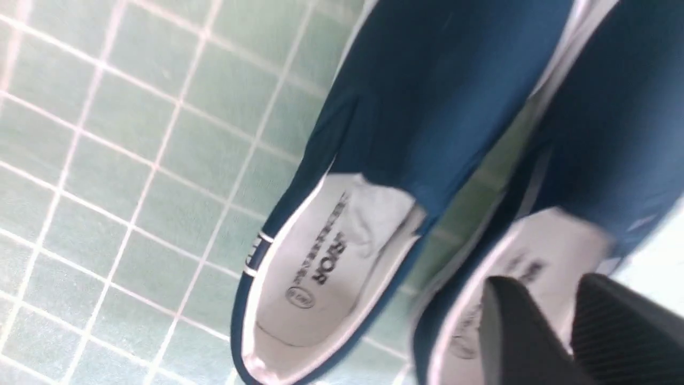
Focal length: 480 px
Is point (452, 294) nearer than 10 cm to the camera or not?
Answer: No
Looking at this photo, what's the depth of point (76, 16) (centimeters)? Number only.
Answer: 27.3
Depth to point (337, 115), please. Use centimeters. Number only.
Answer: 22.8
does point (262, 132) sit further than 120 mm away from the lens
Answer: Yes
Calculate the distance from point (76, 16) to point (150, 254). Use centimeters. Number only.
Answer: 14.2
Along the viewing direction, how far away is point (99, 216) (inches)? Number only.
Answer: 11.7
